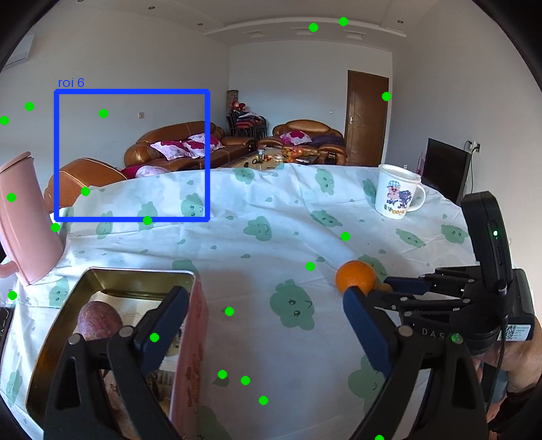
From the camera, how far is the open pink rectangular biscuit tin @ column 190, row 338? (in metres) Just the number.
0.13
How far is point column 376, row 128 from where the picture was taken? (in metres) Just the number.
3.45
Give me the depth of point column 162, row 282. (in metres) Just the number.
0.19
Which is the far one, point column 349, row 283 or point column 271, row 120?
point column 271, row 120
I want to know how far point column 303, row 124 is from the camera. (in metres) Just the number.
3.57
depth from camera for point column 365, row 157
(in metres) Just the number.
3.83
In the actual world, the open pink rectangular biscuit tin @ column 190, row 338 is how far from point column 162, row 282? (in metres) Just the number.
0.08
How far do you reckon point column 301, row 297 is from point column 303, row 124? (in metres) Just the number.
4.03
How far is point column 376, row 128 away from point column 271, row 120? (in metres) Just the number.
2.27
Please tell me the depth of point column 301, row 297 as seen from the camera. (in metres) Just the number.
0.22
